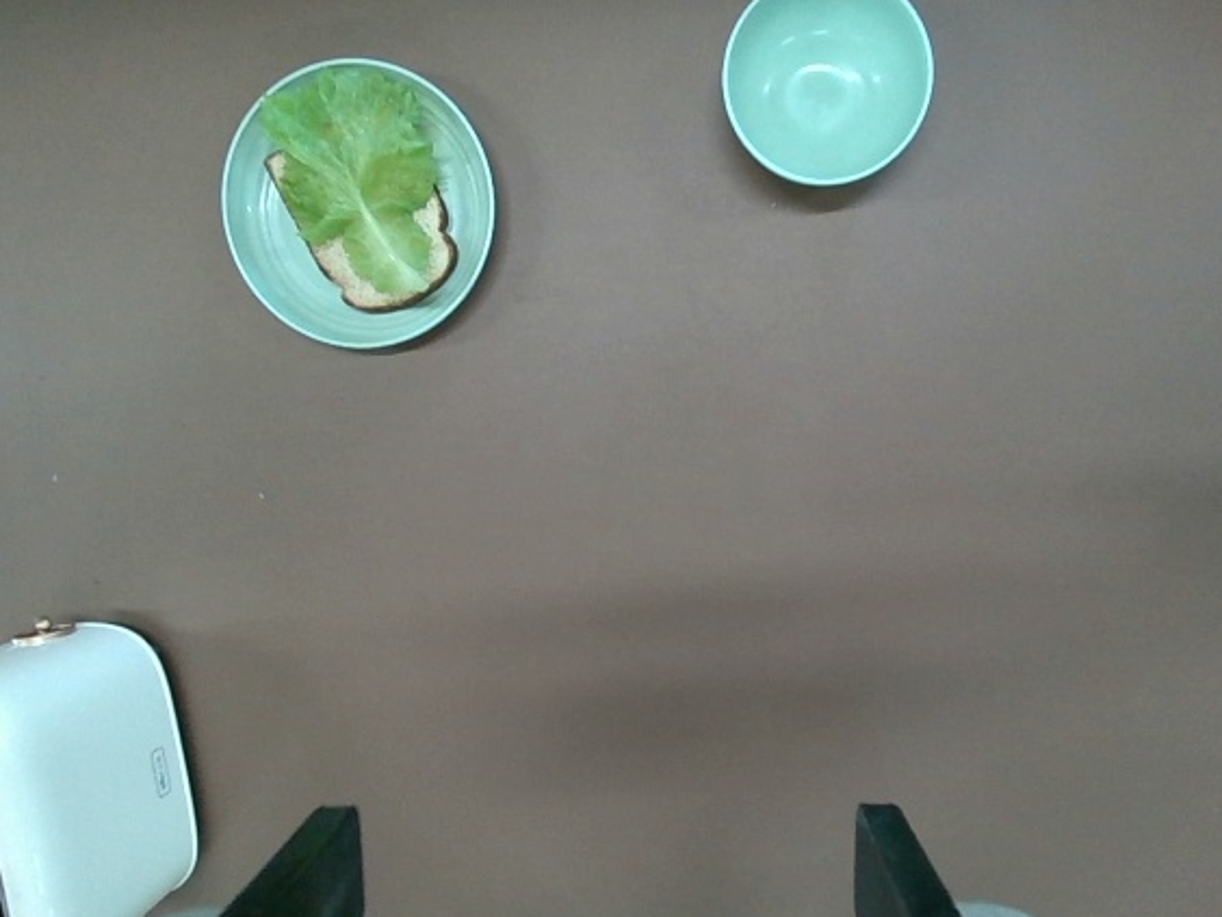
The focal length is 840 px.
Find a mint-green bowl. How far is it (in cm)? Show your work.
Location: (826, 57)
Edge pixels: (722, 81), (932, 81)
Span in the image = 932 - 722 = 210 px
Actual span ~ 13.6 cm
Depth = focal length * actual span / span in the image = 840 * 13.6 / 210 = 54.4 cm
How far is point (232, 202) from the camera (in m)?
0.60
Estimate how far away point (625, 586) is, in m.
0.65
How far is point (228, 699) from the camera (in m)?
0.68
